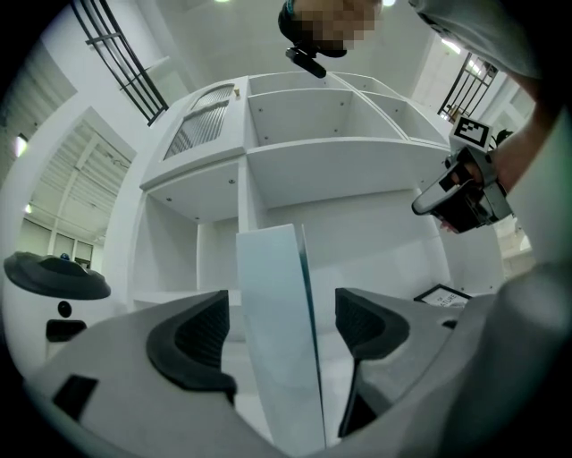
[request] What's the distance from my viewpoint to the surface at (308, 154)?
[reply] About 25.7 centimetres.
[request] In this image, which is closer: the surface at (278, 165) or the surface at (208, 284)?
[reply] The surface at (278, 165) is closer to the camera.
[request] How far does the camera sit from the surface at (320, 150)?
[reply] Depth: 24.9 centimetres.
